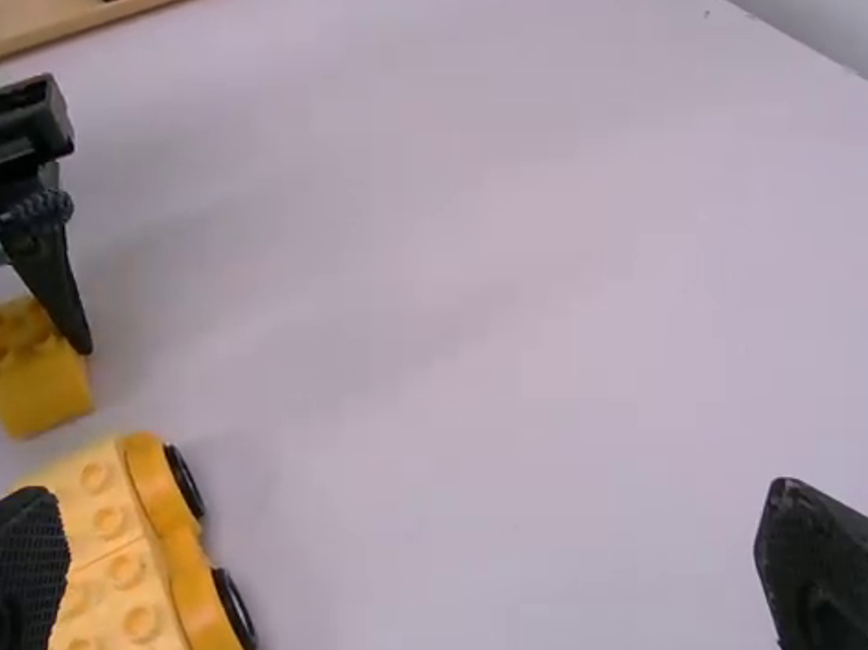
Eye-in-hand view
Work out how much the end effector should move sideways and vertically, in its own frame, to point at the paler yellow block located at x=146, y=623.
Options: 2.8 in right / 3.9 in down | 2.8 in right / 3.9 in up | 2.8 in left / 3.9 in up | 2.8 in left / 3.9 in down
2.8 in left / 3.9 in down
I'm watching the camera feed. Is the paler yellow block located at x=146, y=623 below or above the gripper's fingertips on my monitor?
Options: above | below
below
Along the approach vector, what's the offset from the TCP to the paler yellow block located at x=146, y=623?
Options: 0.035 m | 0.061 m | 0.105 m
0.061 m
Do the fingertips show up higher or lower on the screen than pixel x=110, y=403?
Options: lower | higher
lower
